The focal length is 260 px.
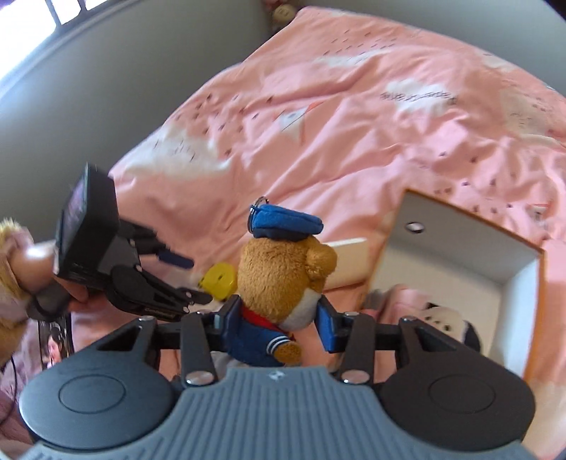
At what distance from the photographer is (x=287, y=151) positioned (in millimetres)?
426

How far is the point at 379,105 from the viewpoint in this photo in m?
0.436

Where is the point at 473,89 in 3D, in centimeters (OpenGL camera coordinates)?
(40.4, 31.5, -34.9)

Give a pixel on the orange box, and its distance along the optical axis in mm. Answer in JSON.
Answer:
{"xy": [453, 241], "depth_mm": 262}

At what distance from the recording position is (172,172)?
0.398 metres

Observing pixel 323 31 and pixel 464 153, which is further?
pixel 323 31

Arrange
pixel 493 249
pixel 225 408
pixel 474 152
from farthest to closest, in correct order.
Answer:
pixel 474 152, pixel 493 249, pixel 225 408

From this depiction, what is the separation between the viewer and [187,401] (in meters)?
0.047

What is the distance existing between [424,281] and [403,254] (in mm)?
48

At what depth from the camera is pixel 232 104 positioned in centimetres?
50.3

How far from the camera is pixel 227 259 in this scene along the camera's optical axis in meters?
0.379

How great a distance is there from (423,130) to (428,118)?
1.25 inches

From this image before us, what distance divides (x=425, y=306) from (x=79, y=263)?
0.304m

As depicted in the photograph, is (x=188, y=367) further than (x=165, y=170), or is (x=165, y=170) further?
(x=165, y=170)

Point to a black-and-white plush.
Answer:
[446, 318]

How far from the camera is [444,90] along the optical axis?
0.375m

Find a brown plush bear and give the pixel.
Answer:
[279,265]

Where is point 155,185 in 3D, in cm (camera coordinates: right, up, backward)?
(-19.3, 9.2, -37.7)

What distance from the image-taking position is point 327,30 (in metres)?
0.616

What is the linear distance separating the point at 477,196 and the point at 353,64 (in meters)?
0.410
